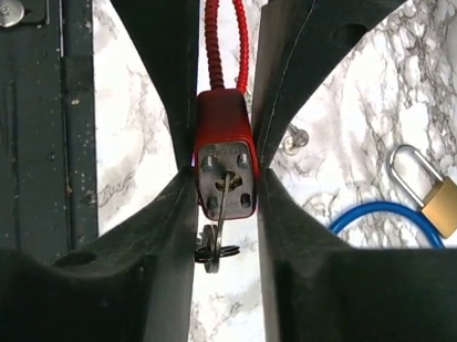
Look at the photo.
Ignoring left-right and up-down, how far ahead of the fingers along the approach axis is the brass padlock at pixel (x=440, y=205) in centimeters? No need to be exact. 16
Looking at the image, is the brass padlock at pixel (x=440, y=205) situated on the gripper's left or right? right
